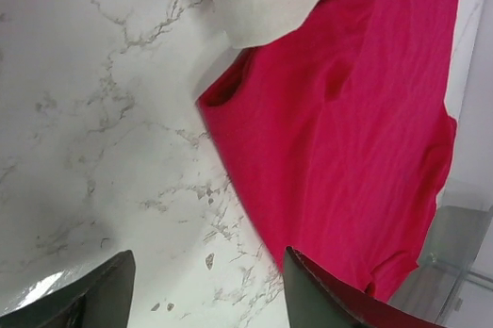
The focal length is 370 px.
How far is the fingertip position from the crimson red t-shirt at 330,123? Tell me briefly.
Around 6.0 inches, I'd say.
